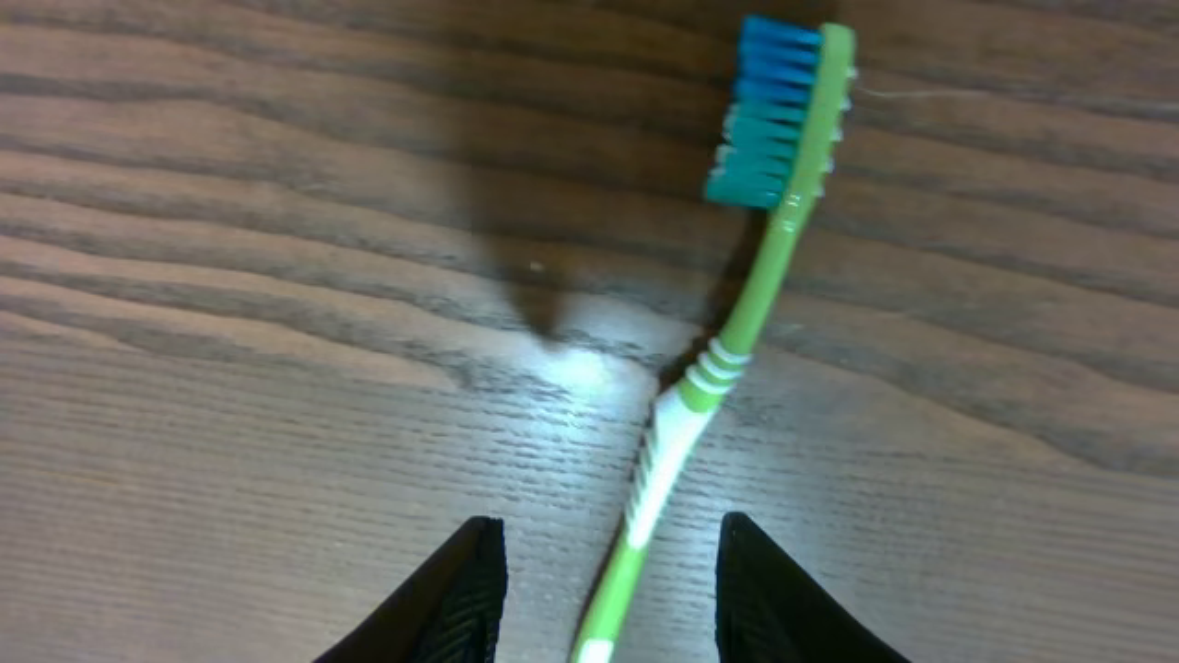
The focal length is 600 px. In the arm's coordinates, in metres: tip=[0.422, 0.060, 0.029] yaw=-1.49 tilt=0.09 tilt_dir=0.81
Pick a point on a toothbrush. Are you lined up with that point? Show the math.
Toothbrush: pixel (793, 102)
Where the gripper would land: (602, 414)
Gap right in the picture ≈ 0.032 m
Gap up in the picture ≈ 0.066 m
Picture right, in the arm's axes = (cos(yaw), sin(yaw)) = (cos(-1.49), sin(-1.49)) = (0.081, -0.997)
Picture up, in the arm's axes = (-sin(yaw), cos(yaw)) = (0.997, 0.081)
Move = gap right × picture right + gap up × picture up = 0.032 × (0.081, -0.997) + 0.066 × (0.997, 0.081) = (0.068, -0.027) m
Target = tip + move = (0.422, 0.060) + (0.068, -0.027) = (0.490, 0.033) m
Distance to move = √(0.068² + (-0.027)²) = 0.073 m
Lined up (within 0.02 m)? 0.073 ≥ 0.02, so no
